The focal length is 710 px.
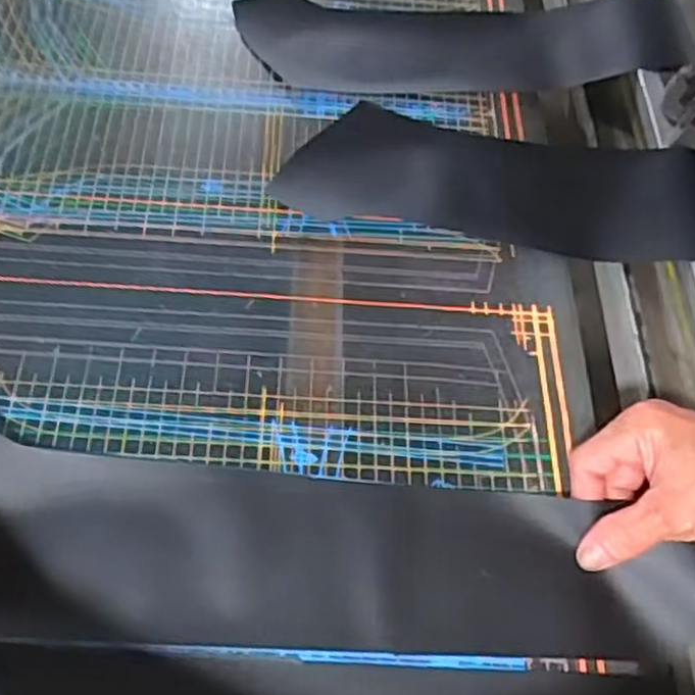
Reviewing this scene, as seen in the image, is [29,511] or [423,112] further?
[423,112]

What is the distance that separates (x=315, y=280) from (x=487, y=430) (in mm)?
150

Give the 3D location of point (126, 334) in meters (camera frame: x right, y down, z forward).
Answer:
(-0.143, -0.009, 0.452)

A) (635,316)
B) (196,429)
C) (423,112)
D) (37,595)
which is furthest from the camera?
(423,112)

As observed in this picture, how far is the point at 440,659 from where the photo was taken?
38.9cm

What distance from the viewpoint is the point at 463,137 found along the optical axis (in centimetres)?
55.0

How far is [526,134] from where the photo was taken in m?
0.598

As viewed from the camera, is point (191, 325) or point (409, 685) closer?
point (409, 685)

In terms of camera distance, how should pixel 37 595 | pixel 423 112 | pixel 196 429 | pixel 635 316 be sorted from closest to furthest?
pixel 37 595
pixel 196 429
pixel 635 316
pixel 423 112

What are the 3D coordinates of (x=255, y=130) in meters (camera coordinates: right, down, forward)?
(-0.071, -0.168, 0.540)

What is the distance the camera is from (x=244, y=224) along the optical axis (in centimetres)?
50.1

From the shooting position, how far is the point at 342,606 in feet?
1.290

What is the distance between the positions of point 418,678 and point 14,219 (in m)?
0.387

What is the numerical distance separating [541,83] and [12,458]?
49.9 centimetres

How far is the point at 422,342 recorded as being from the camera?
1.557 feet

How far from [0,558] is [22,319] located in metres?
0.149

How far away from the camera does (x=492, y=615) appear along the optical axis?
400mm

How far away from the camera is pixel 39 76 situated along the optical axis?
543mm

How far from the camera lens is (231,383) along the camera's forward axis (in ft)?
1.464

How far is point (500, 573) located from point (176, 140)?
1.216ft

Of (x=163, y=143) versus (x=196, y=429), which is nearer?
(x=196, y=429)

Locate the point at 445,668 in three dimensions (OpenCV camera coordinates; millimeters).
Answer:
(51, 169, 387)

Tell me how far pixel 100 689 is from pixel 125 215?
0.297 metres
